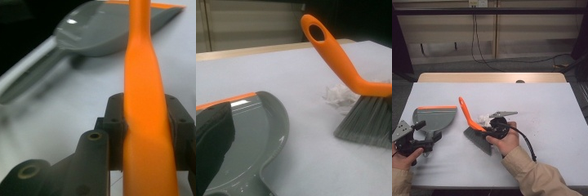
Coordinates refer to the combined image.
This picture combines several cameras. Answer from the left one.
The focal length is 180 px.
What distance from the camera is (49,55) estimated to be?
255mm

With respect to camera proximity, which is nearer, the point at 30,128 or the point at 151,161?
the point at 151,161

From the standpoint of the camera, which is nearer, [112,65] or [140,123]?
[140,123]

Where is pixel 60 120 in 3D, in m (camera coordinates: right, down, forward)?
(-0.043, 0.026, 0.217)

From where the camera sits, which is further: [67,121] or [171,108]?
[67,121]

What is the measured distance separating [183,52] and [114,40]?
0.270 ft

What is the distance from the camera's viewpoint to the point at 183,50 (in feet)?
0.589

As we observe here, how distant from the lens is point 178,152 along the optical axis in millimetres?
72

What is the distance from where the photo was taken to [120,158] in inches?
3.07

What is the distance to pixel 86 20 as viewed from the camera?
0.333m

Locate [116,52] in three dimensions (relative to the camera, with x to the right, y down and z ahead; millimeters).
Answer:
(25, -61, 238)

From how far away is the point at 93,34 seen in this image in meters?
0.299

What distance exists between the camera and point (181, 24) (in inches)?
8.07

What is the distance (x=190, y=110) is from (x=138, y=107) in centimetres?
8.0

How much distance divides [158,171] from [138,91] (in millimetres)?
38

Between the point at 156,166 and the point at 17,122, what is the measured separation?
0.771 feet

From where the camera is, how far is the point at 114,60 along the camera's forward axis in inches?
9.12
